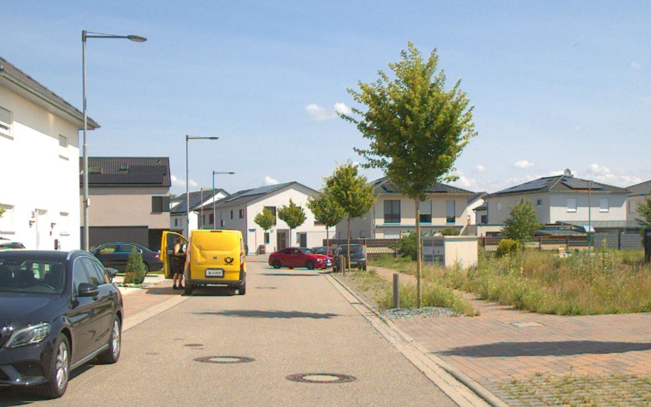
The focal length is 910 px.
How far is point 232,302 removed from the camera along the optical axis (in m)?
25.4

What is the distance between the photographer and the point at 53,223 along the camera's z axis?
31.0 m

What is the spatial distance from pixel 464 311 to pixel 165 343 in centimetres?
823

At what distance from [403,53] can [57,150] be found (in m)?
15.9

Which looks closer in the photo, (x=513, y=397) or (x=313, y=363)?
(x=513, y=397)

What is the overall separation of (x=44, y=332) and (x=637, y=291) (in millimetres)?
15765

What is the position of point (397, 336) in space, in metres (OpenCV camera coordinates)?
(1.29, 2.26, 16.18)

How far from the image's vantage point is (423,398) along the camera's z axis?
9.32 metres

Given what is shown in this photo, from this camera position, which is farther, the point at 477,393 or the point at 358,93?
the point at 358,93

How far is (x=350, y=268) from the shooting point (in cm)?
4637

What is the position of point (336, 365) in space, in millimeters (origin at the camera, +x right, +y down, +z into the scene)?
(139, 2051, 11980)

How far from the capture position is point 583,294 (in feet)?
68.6

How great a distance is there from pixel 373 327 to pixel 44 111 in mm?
17025

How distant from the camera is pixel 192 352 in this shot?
43.6 ft

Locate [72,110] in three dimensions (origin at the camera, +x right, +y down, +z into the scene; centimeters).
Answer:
(-873, -306, 3127)

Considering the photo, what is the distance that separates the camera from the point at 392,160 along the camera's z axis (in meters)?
20.6

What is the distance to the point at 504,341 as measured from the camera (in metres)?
14.5

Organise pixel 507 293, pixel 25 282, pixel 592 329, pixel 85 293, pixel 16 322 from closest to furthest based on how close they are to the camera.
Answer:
pixel 16 322 < pixel 85 293 < pixel 25 282 < pixel 592 329 < pixel 507 293

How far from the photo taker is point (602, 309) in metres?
19.1

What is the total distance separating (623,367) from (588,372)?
736mm

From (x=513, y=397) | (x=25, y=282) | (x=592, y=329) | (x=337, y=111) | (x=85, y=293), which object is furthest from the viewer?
(x=337, y=111)

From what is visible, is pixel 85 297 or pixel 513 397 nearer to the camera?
pixel 513 397

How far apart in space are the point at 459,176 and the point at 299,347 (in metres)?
7.80
